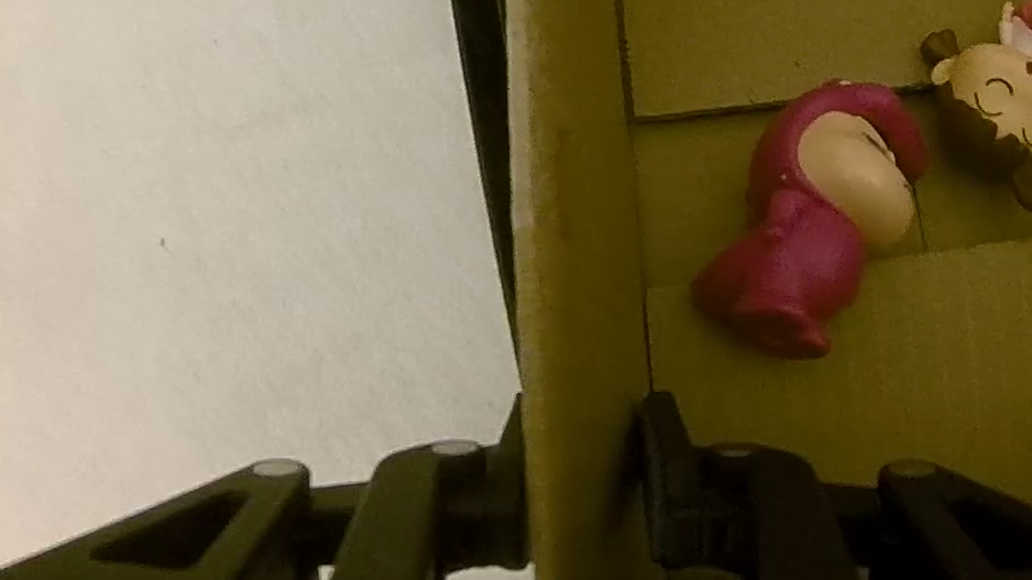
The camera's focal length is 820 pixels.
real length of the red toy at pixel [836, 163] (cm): 6.0
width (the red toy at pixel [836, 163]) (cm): 3.1
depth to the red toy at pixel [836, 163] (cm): 15.3
